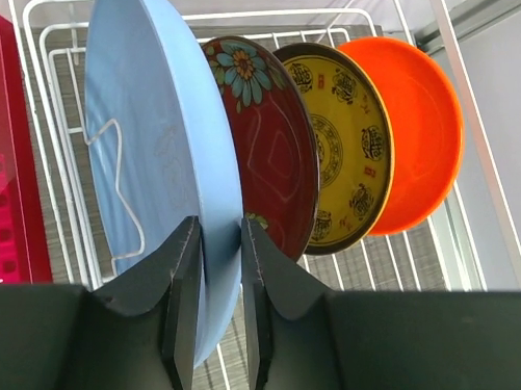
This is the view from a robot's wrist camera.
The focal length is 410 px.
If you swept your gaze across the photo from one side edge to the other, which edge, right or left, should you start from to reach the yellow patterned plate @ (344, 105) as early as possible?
Right.
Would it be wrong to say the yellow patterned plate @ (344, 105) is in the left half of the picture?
Yes.
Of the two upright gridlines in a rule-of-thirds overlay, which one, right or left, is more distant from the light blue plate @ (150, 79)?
Right.
